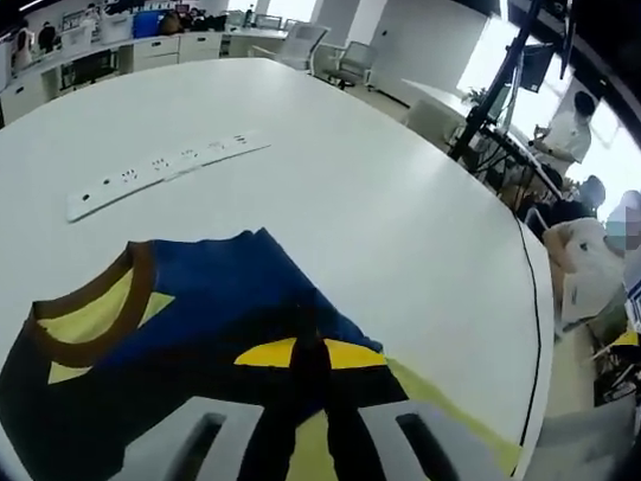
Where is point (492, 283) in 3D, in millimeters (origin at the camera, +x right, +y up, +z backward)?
(246, -63, -292)

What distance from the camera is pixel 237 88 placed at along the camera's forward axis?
483 mm

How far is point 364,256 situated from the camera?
9.99 inches

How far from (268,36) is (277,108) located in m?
2.408

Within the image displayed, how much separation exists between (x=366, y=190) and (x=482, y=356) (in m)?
0.259

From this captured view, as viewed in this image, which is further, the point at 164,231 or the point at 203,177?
the point at 203,177

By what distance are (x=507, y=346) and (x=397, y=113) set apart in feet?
13.504

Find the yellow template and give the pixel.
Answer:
[440, 403]

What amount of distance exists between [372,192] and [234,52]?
10.151 feet

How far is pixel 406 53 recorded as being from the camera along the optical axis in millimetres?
3398

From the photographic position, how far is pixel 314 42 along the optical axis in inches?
65.48

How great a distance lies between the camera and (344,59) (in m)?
2.727

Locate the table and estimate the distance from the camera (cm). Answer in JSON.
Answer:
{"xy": [392, 219], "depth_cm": 31.0}

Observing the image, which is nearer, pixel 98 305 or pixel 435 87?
pixel 98 305

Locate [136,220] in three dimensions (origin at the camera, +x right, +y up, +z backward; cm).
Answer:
(-17.8, 1.8, -19.6)

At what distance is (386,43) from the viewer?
11.375ft

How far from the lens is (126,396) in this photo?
0.102 metres

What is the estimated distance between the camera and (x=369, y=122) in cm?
53.5

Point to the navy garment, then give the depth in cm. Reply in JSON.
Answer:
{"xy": [215, 326], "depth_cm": 15.9}
